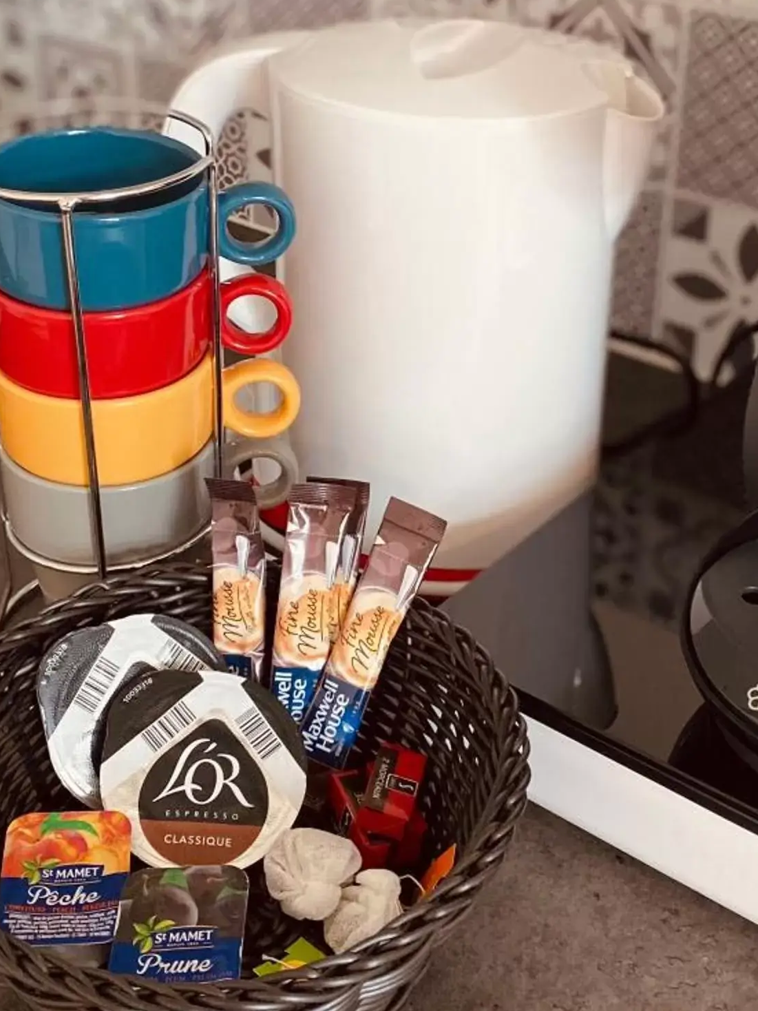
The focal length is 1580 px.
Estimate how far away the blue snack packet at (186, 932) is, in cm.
54.1
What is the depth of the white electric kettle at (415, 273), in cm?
68.9
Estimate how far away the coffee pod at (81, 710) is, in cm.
59.6
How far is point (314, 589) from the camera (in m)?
0.601
